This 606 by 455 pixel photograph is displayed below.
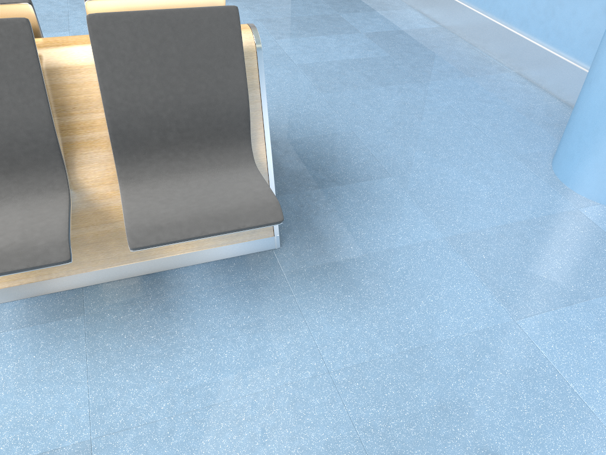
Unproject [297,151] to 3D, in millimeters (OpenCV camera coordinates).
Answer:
(-30, -404, 2785)

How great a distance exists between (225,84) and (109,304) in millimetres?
891

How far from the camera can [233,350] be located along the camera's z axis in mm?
1767

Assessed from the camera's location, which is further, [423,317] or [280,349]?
[423,317]

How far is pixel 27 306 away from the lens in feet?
6.14

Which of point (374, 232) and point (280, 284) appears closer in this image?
point (280, 284)

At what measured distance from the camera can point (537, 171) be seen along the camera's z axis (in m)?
2.75

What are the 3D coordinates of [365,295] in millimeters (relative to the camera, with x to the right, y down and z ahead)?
(237, 258, 1994)

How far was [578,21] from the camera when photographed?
128 inches

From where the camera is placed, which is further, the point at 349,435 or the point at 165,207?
the point at 165,207

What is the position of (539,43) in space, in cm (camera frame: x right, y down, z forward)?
(160, -124, 355)

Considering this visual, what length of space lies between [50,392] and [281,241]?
3.34 ft

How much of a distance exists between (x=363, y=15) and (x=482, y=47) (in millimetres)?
1116

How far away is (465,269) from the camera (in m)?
2.13

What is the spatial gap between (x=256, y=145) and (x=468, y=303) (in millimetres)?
1006

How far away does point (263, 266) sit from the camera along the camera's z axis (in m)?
2.09

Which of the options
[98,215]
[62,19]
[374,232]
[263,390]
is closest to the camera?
[263,390]

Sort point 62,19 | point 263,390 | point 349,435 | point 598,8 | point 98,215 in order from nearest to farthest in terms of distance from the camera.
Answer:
point 349,435 < point 263,390 < point 98,215 < point 598,8 < point 62,19

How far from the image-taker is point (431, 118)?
10.4 ft

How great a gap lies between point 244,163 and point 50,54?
730 millimetres

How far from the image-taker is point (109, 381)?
5.42ft

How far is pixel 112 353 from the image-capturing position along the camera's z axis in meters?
1.73

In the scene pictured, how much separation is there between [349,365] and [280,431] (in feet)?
1.06
